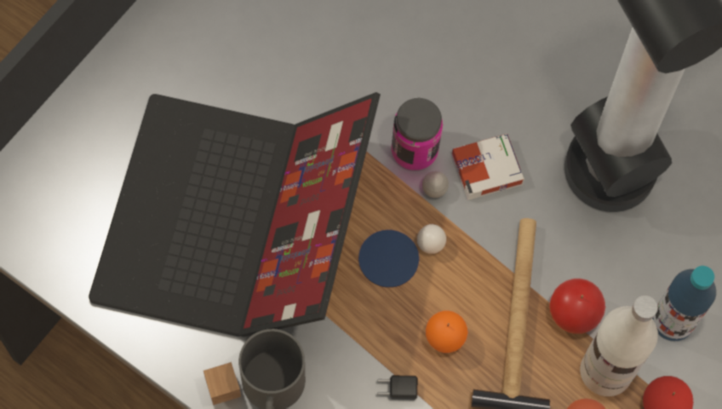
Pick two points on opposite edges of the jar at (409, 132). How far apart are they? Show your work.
Physical span ≈ 7.1 cm
Edges: (392, 131), (441, 136)
Span in the image = √((441 − 392)² + (136 − 131)²) = 49 px
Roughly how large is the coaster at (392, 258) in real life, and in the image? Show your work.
Physical span ≈ 8.8 cm
Edges: (358, 258), (418, 258)
Span in the image = 418 − 358 = 60 px
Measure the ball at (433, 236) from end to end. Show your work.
Physical span ≈ 4.1 cm
Edges: (421, 249), (441, 229)
Span in the image = √((441 − 421)² + (249 − 229)²) = 28 px
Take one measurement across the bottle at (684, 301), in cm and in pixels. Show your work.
Physical span ≈ 6.1 cm
Edges: (666, 288), (703, 315)
Span in the image = √((703 − 666)² + (315 − 288)²) = 46 px
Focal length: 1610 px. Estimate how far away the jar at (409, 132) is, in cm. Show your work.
Distance = focal length × physical span / span in the image = 1610 × 7.1 / 49 = 233.3 cm
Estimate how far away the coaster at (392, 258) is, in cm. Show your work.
Distance = focal length × physical span / span in the image = 1610 × 8.8 / 60 = 236.1 cm
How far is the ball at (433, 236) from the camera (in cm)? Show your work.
Distance = focal length × physical span / span in the image = 1610 × 4.1 / 28 = 235.7 cm
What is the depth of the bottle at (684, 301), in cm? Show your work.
Distance = focal length × physical span / span in the image = 1610 × 6.1 / 46 = 213.5 cm
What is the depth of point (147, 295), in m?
2.344
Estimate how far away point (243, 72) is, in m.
2.492
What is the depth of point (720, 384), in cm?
232.8
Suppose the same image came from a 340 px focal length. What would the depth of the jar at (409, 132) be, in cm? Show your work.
Distance = focal length × physical span / span in the image = 340 × 7.1 / 49 = 49.3 cm
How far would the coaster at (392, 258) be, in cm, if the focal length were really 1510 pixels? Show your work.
Distance = focal length × physical span / span in the image = 1510 × 8.8 / 60 = 221.5 cm
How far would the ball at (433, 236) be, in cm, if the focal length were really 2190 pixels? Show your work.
Distance = focal length × physical span / span in the image = 2190 × 4.1 / 28 = 320.7 cm
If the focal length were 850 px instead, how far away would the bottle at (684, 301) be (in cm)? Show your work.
Distance = focal length × physical span / span in the image = 850 × 6.1 / 46 = 112.7 cm
